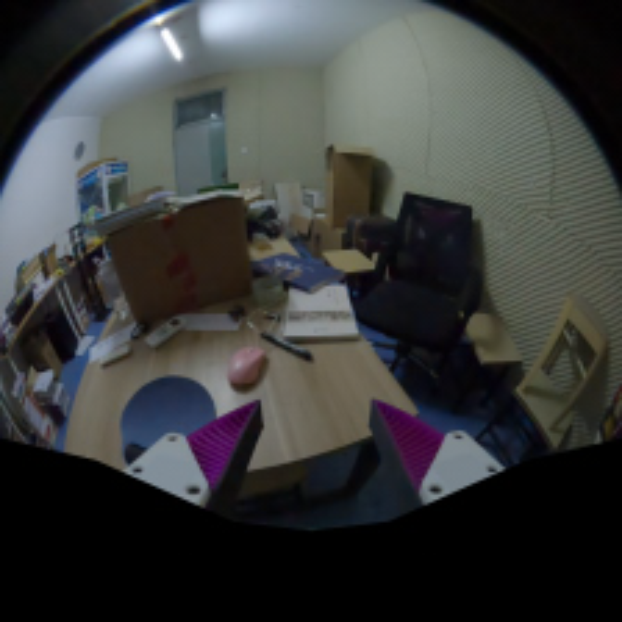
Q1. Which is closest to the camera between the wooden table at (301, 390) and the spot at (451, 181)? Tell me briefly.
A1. The wooden table at (301, 390) is nearer.

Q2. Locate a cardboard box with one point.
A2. (181, 256)

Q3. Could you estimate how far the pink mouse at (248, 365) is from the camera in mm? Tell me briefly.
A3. The depth is 459 millimetres.

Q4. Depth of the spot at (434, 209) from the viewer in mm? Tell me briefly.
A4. Its depth is about 1249 millimetres.

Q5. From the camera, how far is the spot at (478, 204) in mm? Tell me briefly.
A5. 1108 millimetres from the camera.

